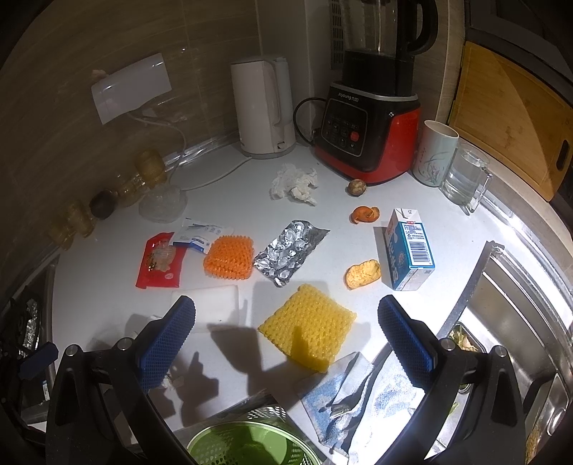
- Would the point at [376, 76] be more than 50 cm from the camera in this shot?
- No.
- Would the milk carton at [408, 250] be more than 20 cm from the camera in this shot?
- Yes.
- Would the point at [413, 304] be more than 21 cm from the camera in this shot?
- Yes.
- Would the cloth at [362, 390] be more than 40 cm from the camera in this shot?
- No.
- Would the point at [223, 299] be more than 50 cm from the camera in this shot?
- No.
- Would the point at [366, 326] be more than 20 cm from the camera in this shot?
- Yes.
